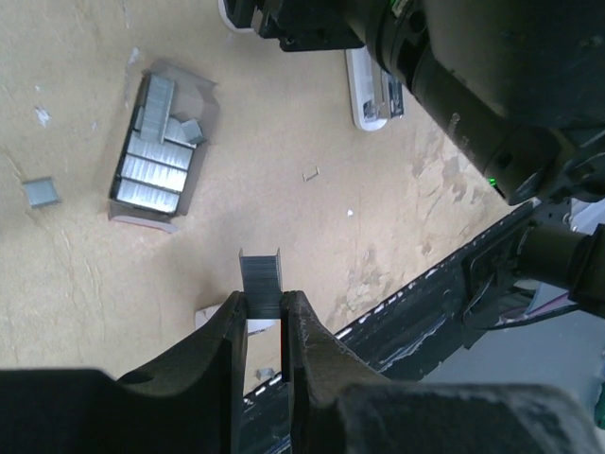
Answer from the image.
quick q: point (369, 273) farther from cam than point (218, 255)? yes
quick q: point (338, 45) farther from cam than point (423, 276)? no
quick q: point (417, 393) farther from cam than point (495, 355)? no
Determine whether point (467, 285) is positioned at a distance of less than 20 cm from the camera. no
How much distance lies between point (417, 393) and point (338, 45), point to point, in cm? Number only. 18.8
